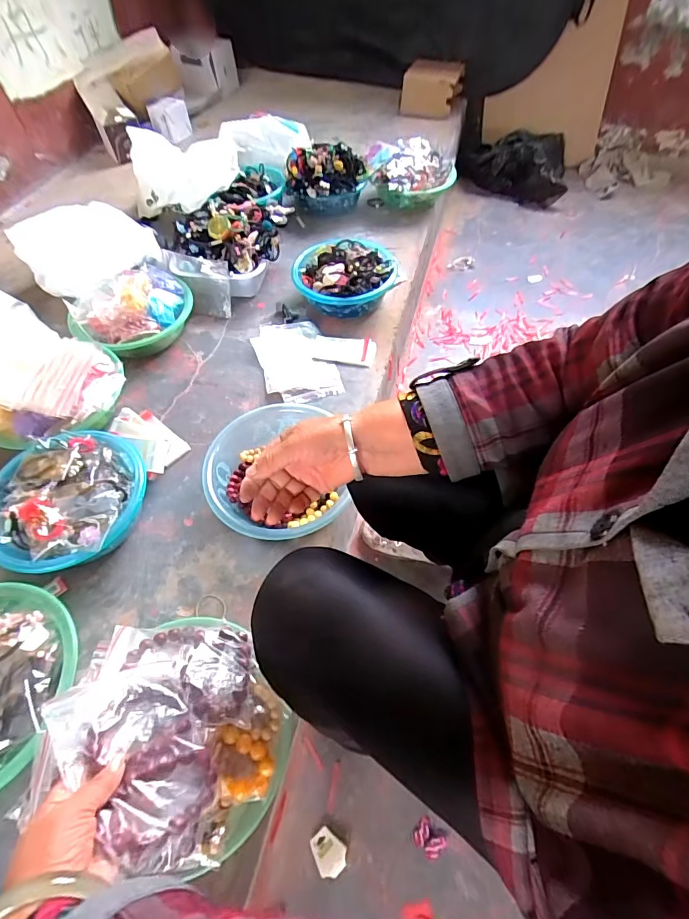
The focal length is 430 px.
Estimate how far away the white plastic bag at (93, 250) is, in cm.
98.6
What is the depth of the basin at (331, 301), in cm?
95.7
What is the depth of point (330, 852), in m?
0.599
